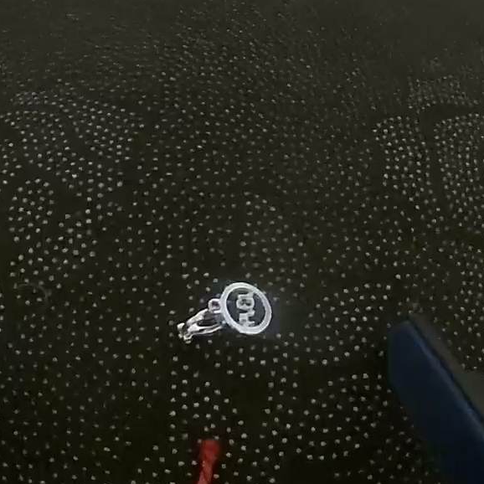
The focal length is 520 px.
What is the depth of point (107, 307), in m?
0.122
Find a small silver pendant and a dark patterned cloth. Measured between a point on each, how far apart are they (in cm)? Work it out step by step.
Small silver pendant: at (239, 307), depth ≈ 12.1 cm
Dark patterned cloth: at (39, 152), depth ≈ 15.1 cm
Gap in the image plane ≈ 6.9 cm
Depth gap = 15.1 − 12.1 = 3.0 cm
Total distance = √(gap in the image plane² + depth gap²) = √(6.9² + 3.0²) = 7.5 cm
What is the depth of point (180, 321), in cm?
12.0
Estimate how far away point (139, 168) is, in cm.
14.6
